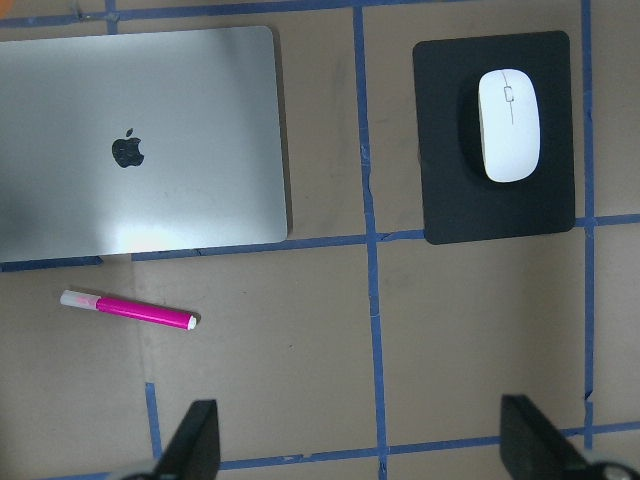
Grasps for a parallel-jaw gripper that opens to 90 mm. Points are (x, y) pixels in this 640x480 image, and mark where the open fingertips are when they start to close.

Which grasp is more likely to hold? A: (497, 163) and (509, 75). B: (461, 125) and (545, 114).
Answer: B

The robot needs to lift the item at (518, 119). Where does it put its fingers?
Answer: [[466, 130], [541, 122]]

